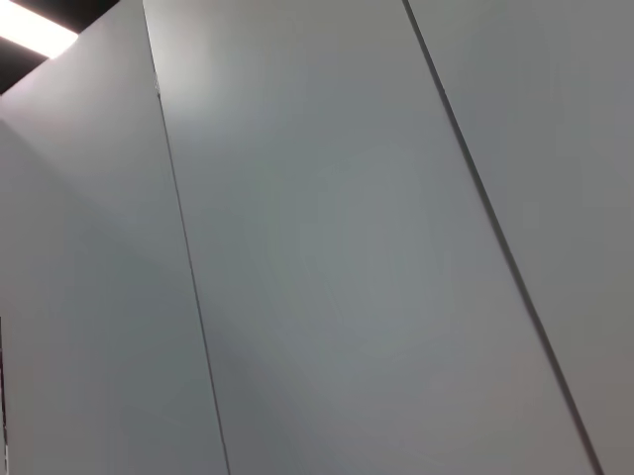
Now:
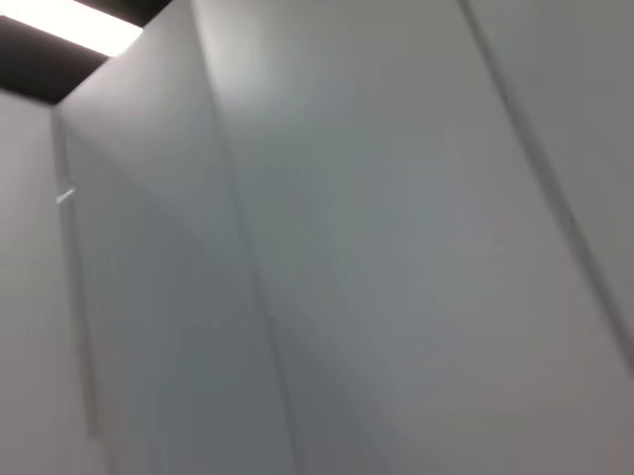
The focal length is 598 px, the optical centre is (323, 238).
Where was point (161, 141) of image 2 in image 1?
[99, 143]
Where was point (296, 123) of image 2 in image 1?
[240, 130]
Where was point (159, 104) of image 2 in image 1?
[98, 106]
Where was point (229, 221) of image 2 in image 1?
[168, 226]
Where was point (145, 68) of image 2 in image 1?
[84, 70]
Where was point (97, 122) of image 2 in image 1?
[31, 123]
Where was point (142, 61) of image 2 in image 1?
[81, 63]
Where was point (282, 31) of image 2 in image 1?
[228, 39]
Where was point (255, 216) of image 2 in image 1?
[195, 221]
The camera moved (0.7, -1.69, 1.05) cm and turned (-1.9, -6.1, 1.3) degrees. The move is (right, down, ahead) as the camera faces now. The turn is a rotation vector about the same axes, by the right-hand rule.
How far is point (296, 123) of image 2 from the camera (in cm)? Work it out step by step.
In image 1: (240, 130)
Lens distortion: small
Without the rotation = (240, 130) rotated by (1.9, 6.1, -1.3) degrees = (301, 112)
Shift in y = 112 - 123 = -11 px
Pixels from centre = 112 - 238 = -126 px
Depth = (focal length * move down - pixels from centre * move ahead) / shift = (598 * (-1.69) - (-126) * 1.05) / (-11) = (-1010.62 - (-132.3)) / (-11) = -878.32 / (-11) = 79.8 cm
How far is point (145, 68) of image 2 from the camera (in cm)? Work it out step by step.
In image 1: (84, 70)
Lens distortion: small
Without the rotation = (84, 70) rotated by (1.9, 6.1, -1.3) degrees = (149, 60)
Shift in y = 60 - 68 = -8 px, too small to triangulate
Depth by eye ~ 100.4 cm
